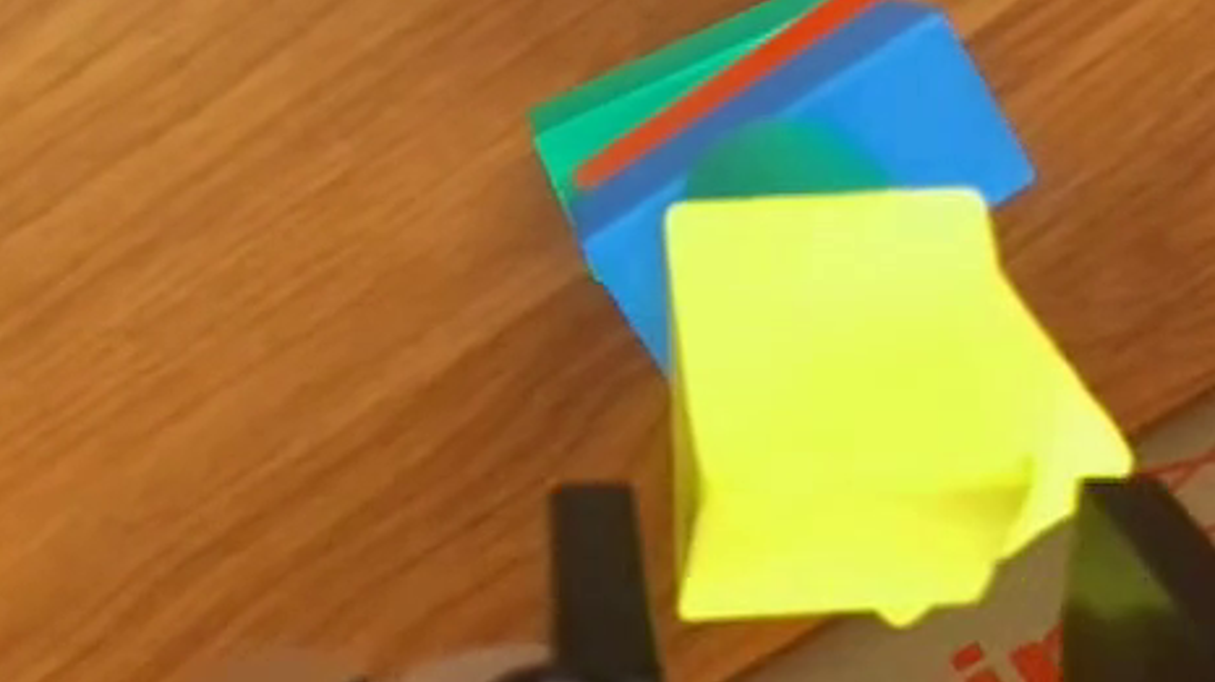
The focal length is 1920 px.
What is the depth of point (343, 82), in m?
0.382
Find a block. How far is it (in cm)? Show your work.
Position in the image: (892, 424)
Opposite edges: (890, 191), (909, 621)
Size in pixels = √((909 − 890)² + (621 − 191)²) = 430 px
True size ≈ 4.4 cm
Distance from the camera = focal length × true size ÷ size in pixels = 1920 × 4.4 ÷ 430 = 19.6 cm
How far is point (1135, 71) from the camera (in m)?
0.387
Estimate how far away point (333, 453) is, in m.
0.403
